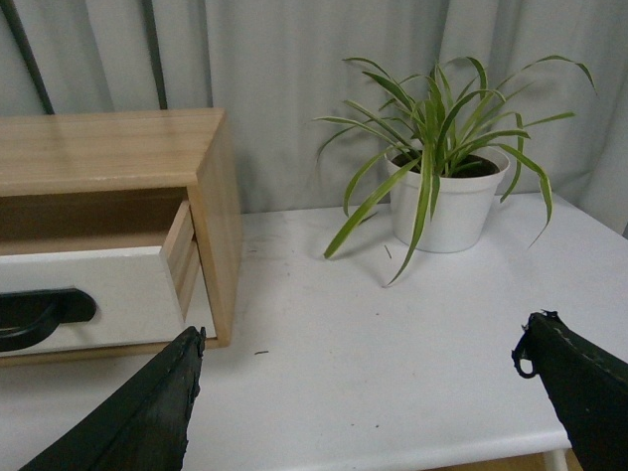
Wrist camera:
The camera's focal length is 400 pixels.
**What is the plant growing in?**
A white pot

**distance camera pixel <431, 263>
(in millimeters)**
The camera is 617 mm from pixel <431, 263>.

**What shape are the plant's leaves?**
Long, thin and arching

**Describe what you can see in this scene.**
A white table holds a wooden box with an open drawer on the left and a potted plant with long green leaves toward the back right. Grey curtains hang behind the table. Two dark gripper fingers reach in from the lower corners of the view.

